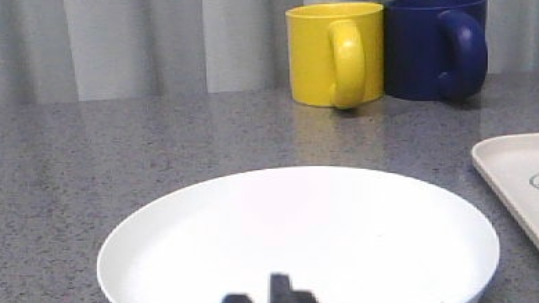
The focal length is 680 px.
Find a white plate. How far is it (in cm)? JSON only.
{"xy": [298, 234], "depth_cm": 37.0}
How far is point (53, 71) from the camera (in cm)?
71.4
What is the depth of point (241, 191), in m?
0.41
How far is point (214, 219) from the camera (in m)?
0.39
